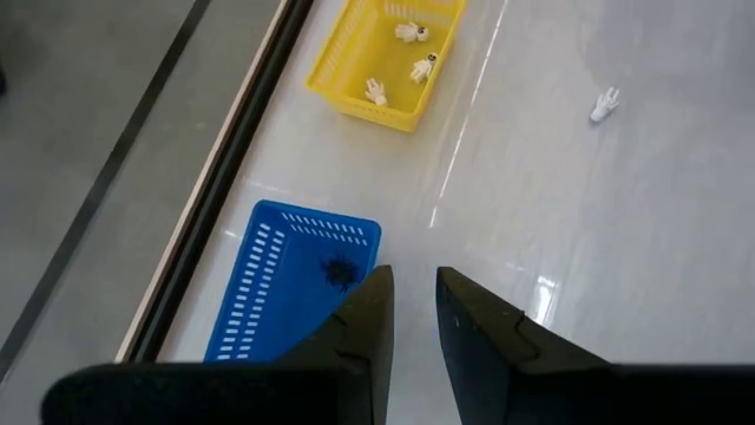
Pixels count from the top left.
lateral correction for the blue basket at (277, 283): left by 11cm
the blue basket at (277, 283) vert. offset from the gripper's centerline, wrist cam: down by 13cm
